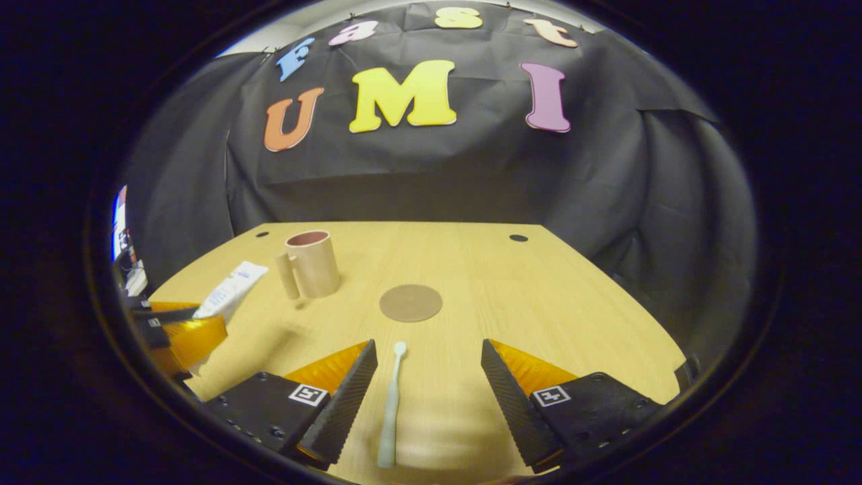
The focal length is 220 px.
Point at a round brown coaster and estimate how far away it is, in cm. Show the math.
Position in the image: (411, 302)
Edge pixels: (379, 303), (442, 303)
Apparent size = 442 − 379 = 63 px
Physical size ≈ 8.9 cm
Depth = focal length × physical size ÷ apparent size = 220 × 8.9 ÷ 63 = 31.1 cm
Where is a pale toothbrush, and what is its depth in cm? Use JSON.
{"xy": [390, 401], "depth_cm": 14.4}
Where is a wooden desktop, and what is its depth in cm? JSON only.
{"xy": [553, 296], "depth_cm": 29.6}
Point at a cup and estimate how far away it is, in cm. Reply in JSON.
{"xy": [311, 264], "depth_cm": 27.4}
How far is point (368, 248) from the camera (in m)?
0.484
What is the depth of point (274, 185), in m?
0.661
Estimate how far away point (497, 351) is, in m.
0.117
